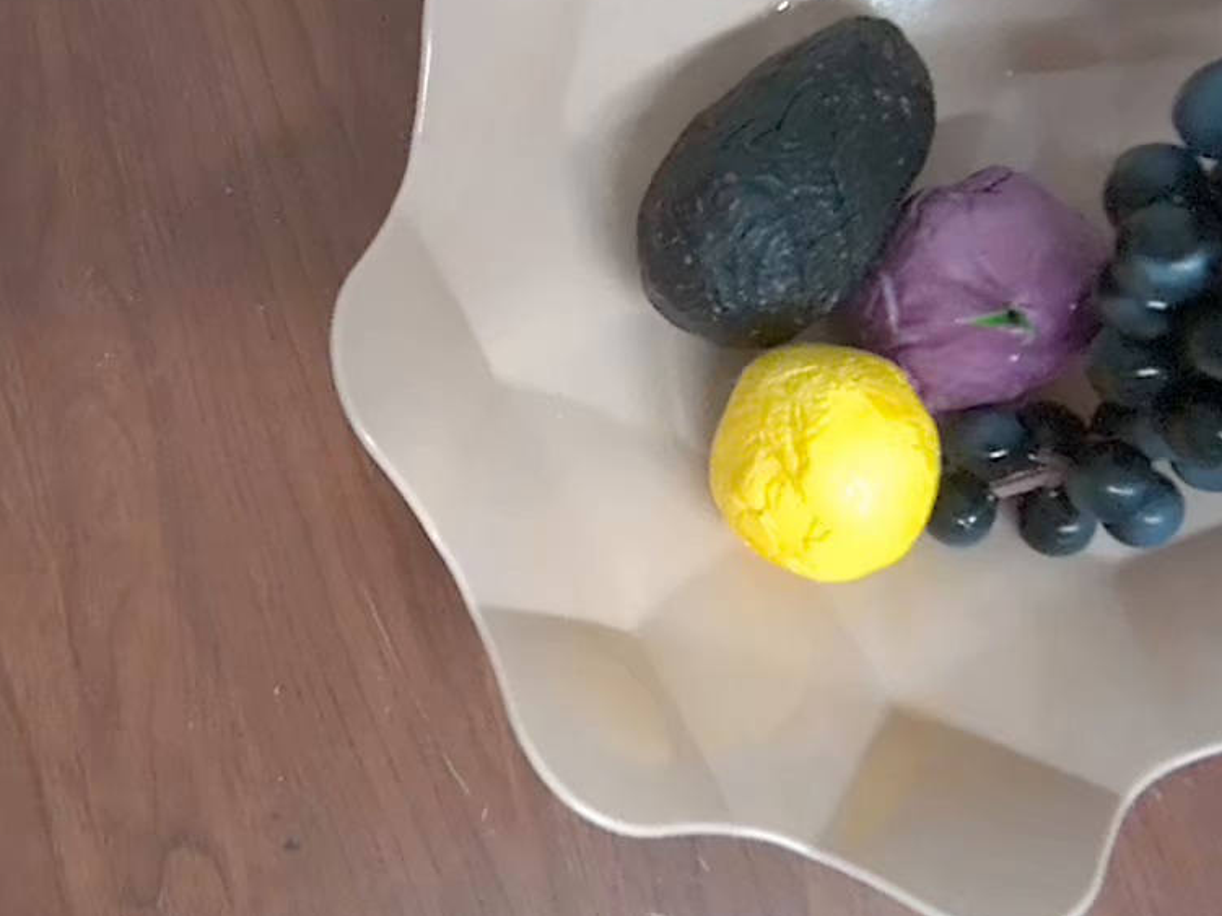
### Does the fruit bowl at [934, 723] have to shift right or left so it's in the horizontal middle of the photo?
left

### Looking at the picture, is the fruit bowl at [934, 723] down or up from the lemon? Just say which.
down

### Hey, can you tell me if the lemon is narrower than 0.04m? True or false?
false

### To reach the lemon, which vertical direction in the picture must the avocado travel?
down

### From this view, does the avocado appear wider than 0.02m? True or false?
true

